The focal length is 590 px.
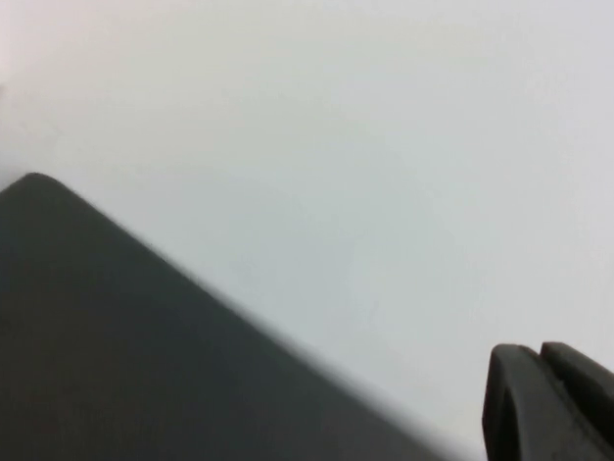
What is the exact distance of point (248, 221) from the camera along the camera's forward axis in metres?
0.67

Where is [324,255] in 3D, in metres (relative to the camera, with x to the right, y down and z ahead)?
(0.020, 0.029, 0.691)

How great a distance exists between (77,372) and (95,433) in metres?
0.05

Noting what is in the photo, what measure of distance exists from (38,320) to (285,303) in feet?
1.03

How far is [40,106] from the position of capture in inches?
23.83

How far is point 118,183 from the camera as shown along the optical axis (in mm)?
641

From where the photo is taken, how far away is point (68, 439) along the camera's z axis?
1.273ft

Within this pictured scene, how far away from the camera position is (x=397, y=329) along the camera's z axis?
738 millimetres

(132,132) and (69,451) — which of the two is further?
(132,132)

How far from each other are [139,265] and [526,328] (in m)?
0.47

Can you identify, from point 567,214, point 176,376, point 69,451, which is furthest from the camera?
point 567,214

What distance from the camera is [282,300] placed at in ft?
2.34

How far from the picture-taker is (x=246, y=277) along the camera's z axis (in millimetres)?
696

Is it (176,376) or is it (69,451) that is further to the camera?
(176,376)

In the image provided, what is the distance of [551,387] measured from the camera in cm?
9.3

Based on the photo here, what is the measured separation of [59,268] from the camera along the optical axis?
518mm

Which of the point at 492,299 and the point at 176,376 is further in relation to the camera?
the point at 492,299

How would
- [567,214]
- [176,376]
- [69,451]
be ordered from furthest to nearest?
[567,214] → [176,376] → [69,451]

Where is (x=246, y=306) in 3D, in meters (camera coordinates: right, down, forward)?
(-0.072, 0.090, 0.705)

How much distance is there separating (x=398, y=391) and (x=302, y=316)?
172 mm

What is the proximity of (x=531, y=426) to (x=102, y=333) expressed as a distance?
0.46m

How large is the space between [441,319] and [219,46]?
1.339 ft

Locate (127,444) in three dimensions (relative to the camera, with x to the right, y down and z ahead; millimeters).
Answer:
(-124, 149, 417)
